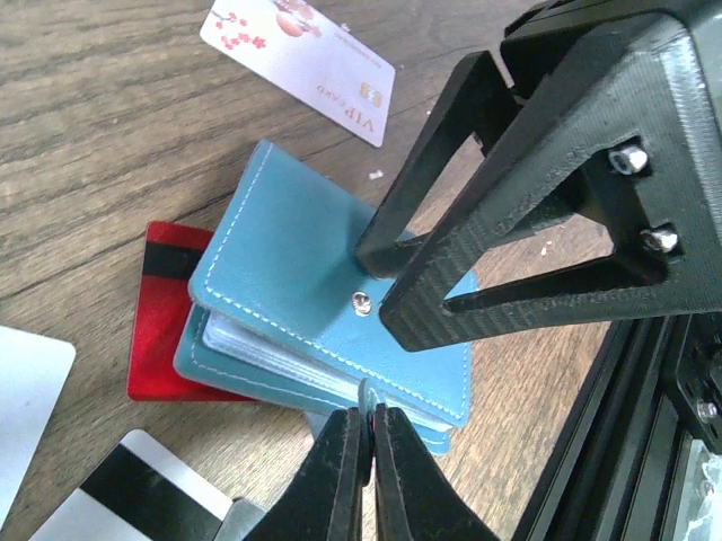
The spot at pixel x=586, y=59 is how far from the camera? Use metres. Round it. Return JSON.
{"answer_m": 0.08}
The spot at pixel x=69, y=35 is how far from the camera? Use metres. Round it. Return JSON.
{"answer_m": 0.14}
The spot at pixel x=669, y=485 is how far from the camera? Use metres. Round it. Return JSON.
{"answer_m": 0.26}
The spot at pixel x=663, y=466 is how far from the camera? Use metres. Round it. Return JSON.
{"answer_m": 0.26}
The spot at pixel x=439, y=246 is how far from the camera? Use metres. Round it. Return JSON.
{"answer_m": 0.10}
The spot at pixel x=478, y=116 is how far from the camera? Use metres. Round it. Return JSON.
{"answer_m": 0.14}
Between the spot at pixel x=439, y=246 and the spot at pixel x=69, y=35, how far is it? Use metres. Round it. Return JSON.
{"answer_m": 0.13}
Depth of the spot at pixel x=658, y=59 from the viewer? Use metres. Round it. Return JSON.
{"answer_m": 0.07}
